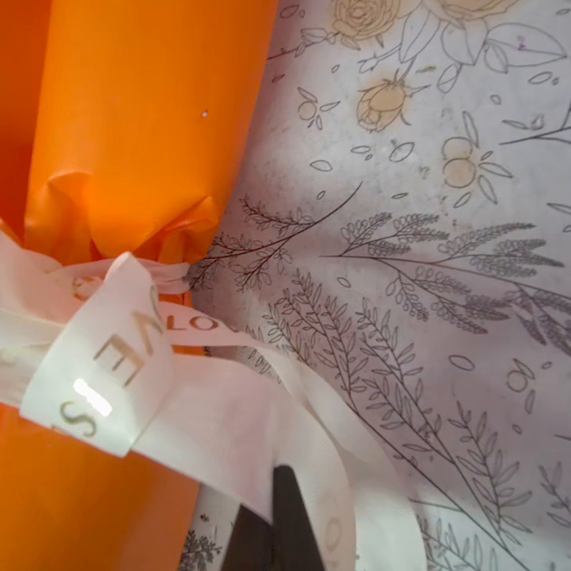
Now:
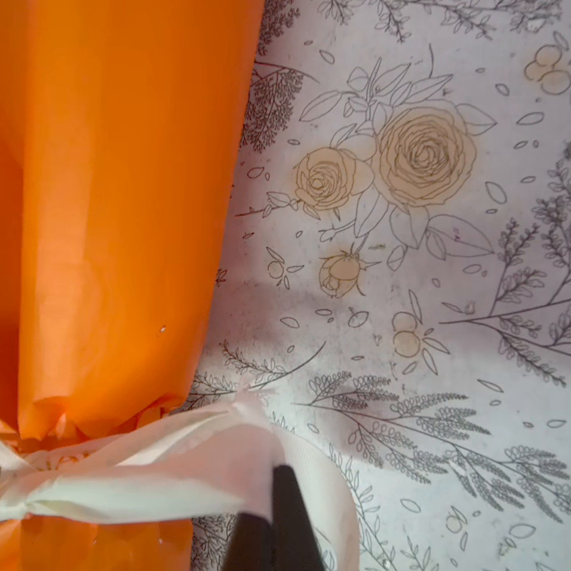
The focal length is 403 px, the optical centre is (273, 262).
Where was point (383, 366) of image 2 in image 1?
[430, 201]
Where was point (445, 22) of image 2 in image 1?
out of view
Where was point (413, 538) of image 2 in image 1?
[464, 402]
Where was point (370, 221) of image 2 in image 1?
[418, 43]
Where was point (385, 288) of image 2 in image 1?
[434, 114]
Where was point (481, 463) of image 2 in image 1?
[553, 302]
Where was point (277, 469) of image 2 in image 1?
on the gripper
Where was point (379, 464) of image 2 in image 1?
[423, 316]
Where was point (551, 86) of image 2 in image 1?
out of view
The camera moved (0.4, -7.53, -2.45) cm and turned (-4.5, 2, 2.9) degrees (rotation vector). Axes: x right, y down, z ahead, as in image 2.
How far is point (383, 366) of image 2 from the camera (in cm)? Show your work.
Match in image 1: (430, 201)
Lens distortion: small, but non-square pixels can throw off triangulation
Depth by eye ≈ 16.9 cm
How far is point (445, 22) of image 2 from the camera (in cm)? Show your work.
Match in image 1: out of view, so can't triangulate
Depth by eye ≈ 16.2 cm
